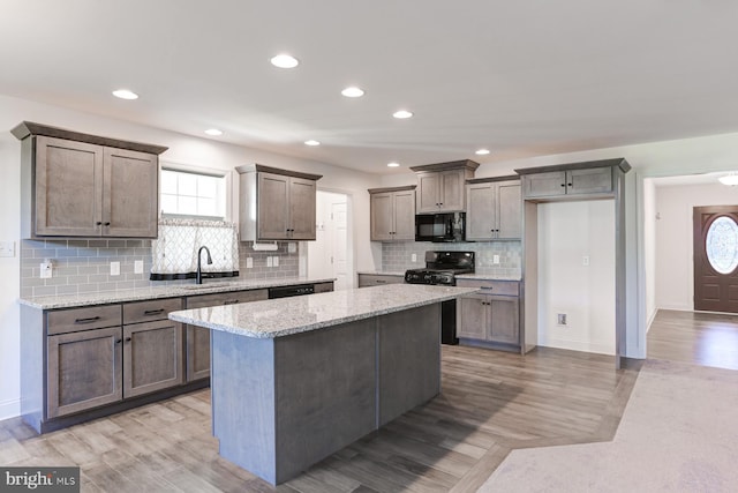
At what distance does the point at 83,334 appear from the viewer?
10.2ft

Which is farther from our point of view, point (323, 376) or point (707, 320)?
point (707, 320)

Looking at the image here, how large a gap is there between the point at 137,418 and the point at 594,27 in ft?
12.7

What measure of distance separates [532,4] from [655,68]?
126cm

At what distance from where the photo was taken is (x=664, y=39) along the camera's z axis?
2.35 metres

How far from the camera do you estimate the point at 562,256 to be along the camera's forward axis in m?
5.41

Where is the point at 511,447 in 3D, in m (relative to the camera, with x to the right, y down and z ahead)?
(0.89, 1.26, 2.75)

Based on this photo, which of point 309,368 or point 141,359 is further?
point 141,359

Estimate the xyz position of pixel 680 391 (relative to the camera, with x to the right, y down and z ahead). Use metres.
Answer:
(2.73, 1.27, 3.83)

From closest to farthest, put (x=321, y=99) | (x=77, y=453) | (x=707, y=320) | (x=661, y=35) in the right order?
1. (x=661, y=35)
2. (x=77, y=453)
3. (x=321, y=99)
4. (x=707, y=320)

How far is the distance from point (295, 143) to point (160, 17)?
8.63ft

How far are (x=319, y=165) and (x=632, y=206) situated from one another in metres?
3.76

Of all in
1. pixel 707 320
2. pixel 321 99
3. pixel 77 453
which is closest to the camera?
pixel 77 453

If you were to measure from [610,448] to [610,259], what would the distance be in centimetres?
288

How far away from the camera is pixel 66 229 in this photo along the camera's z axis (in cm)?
326

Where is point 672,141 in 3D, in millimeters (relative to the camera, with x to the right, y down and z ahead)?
(3187, -1101, 4590)

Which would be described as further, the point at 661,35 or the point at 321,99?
the point at 321,99

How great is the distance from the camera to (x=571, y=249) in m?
5.34

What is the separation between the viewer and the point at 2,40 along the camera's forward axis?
2.37 meters

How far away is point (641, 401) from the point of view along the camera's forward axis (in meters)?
3.60

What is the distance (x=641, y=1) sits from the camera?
78.2 inches

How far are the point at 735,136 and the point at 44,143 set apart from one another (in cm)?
603

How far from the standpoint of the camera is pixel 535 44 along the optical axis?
7.91ft
